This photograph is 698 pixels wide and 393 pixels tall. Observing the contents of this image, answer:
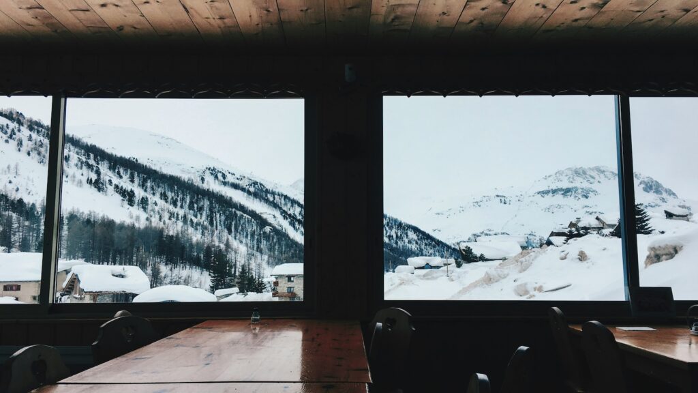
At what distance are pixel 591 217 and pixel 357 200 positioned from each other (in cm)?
182

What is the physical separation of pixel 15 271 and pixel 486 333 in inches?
139

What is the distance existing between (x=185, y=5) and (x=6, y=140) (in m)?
1.95

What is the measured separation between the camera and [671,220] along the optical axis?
3773 millimetres

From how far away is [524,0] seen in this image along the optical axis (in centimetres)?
294

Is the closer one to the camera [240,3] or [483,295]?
[240,3]

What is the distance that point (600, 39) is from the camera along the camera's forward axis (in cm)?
352

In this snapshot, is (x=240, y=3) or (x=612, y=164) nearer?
(x=240, y=3)

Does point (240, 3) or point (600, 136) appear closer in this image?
point (240, 3)

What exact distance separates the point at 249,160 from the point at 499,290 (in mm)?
2160

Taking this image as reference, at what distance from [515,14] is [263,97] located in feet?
6.22

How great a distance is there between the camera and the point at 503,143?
3873 millimetres

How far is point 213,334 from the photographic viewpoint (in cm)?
277

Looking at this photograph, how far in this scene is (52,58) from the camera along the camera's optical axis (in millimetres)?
3699

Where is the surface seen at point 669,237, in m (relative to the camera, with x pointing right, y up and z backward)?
(2.46, -0.32, -3.76)

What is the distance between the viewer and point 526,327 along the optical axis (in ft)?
11.7

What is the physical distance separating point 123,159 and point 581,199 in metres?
3.57

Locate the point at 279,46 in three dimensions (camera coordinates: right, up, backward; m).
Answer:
(-0.51, 1.10, -3.58)

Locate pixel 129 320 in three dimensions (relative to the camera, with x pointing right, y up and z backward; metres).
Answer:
(-1.15, -0.64, -2.55)

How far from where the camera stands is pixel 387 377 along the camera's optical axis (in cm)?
279

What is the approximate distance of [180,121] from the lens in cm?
383
